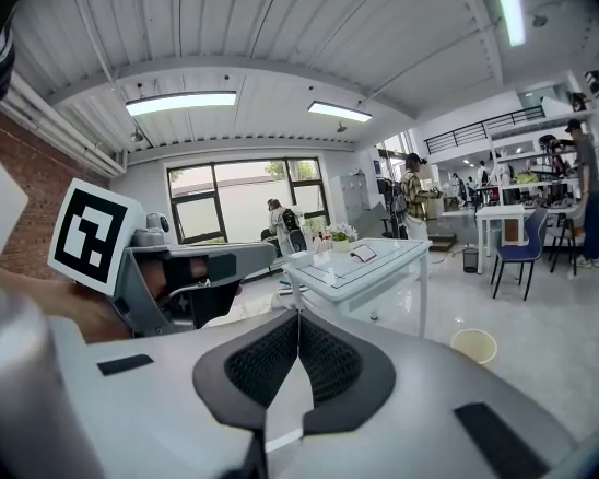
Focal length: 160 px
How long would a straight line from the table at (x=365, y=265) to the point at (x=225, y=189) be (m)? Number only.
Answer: 3.33
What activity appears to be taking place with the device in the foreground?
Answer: Operating a hand-held gripper indoors
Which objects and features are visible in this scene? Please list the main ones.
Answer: Gripper, tables, chair, bins, people, windows, flowers, ceiling lights
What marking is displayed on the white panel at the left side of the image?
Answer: The panel bears a black and white square fiducial-style marker.
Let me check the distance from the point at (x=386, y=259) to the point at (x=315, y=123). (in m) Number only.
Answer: 3.25
